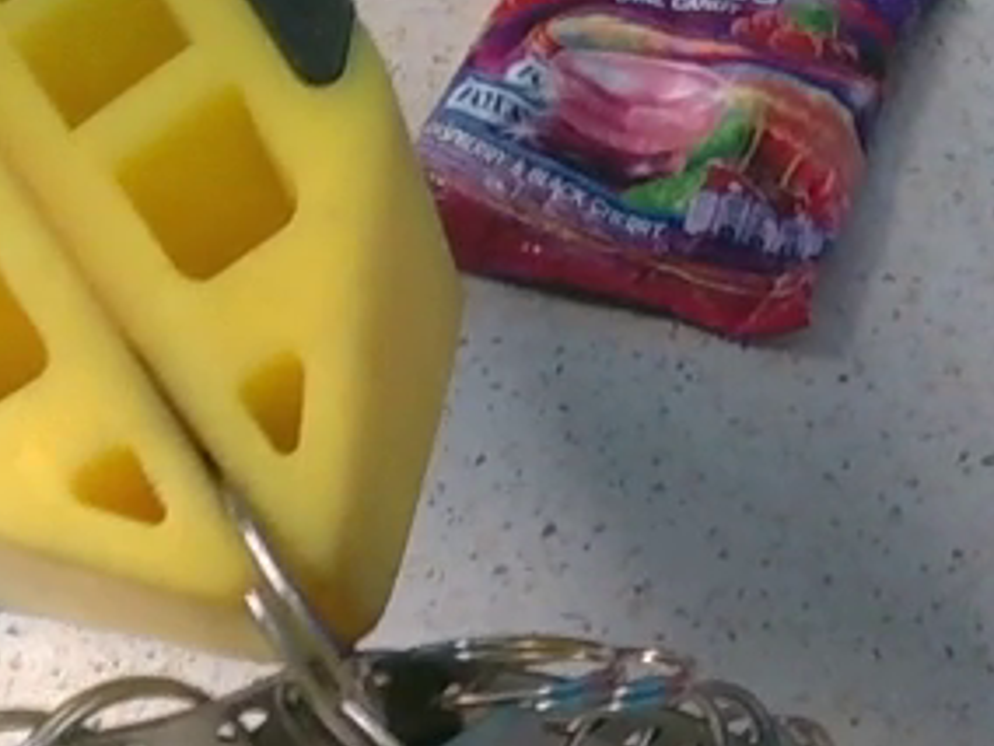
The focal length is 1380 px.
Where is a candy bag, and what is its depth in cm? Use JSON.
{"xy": [649, 138], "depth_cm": 36.8}
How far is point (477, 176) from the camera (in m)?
0.37
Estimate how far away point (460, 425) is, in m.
0.35
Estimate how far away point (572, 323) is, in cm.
36.5
